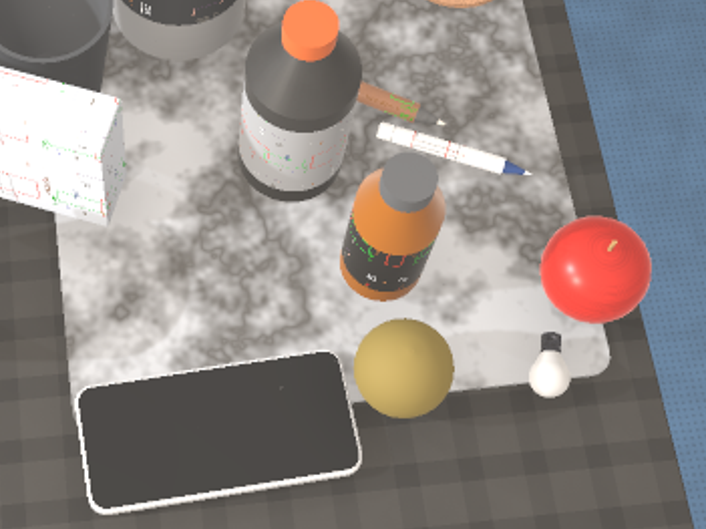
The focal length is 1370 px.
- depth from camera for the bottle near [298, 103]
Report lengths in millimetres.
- Maybe 753mm.
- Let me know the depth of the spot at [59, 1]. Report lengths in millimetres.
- It's 832mm away.
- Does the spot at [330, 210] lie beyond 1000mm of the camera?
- No.
